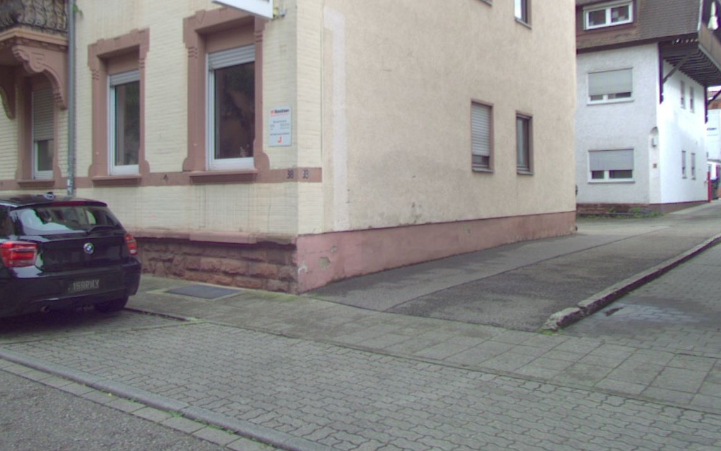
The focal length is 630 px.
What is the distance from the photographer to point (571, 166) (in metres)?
17.0

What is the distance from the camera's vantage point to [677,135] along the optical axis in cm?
3036

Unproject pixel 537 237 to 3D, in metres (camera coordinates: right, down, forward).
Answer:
(4.11, 0.24, 14.97)

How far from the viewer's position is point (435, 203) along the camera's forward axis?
1094cm

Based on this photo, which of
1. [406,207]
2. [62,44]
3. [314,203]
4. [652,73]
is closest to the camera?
[314,203]

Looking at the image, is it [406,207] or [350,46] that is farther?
[406,207]

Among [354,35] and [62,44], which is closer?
[354,35]

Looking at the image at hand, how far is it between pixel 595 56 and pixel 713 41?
6.42 meters

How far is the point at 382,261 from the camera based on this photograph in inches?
377

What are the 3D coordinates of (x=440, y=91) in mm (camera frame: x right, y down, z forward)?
(1390, -2284, 11010)

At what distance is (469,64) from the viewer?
39.3 feet

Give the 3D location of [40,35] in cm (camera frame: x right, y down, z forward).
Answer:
(-561, -323, 1059)

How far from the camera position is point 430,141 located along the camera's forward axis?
35.3 ft

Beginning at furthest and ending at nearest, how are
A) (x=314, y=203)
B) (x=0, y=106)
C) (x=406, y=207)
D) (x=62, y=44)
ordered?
(x=0, y=106) > (x=62, y=44) > (x=406, y=207) > (x=314, y=203)

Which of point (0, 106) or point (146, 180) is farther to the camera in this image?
point (0, 106)

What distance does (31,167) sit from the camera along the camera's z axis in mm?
12336

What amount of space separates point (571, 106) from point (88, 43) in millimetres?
12245

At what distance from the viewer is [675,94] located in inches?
1196

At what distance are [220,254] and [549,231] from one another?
939cm

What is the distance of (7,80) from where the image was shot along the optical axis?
12.2 m

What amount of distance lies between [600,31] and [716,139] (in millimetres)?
30573

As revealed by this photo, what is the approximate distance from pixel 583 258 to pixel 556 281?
3139 millimetres

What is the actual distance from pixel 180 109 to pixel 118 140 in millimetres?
2367
